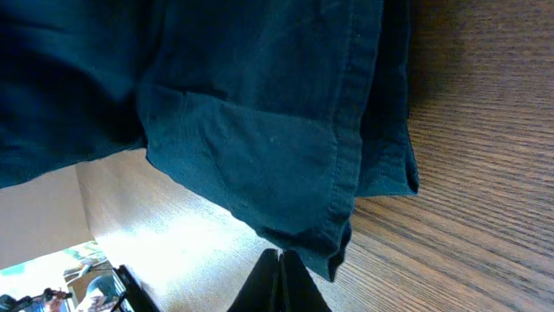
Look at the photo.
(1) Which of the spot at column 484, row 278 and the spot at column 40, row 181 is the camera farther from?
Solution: spot at column 40, row 181
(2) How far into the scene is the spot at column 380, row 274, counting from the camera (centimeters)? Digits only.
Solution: 16.3
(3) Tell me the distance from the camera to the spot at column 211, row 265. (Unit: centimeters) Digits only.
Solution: 31.9
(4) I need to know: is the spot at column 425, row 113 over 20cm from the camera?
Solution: no
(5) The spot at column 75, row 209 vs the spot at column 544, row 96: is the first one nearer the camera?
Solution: no
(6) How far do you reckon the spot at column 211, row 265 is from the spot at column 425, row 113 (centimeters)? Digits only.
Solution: 27.0
